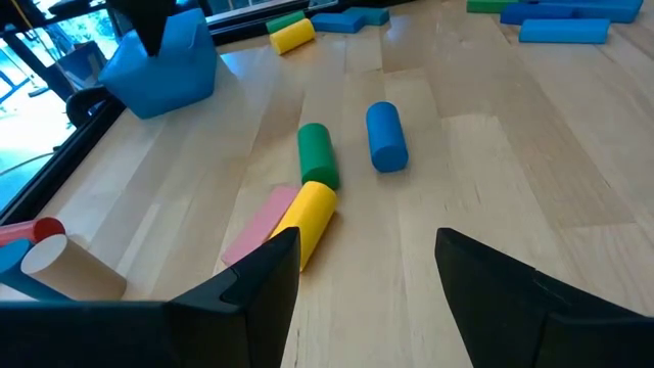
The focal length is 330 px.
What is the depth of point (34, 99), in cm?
299.9
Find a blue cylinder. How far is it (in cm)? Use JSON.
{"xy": [385, 135], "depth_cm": 26.3}
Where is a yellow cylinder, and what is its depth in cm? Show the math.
Location: (306, 217)
Edge pixels: (286, 210), (322, 234)
Span in the image = sqrt((322 - 286)^2 + (234 - 210)^2) = 43 px
True span: about 3.0 cm
Depth = focal length * true span / span in the image = 330 * 3.0 / 43 = 23.0 cm
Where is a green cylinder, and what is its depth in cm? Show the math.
Location: (318, 153)
Edge pixels: (300, 158), (334, 155)
Span in the image = sqrt((334 - 300)^2 + (158 - 155)^2) = 34 px
True span: about 2.9 cm
Depth = focal length * true span / span in the image = 330 * 2.9 / 34 = 28.1 cm
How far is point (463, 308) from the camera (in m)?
0.087
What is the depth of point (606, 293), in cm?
17.8
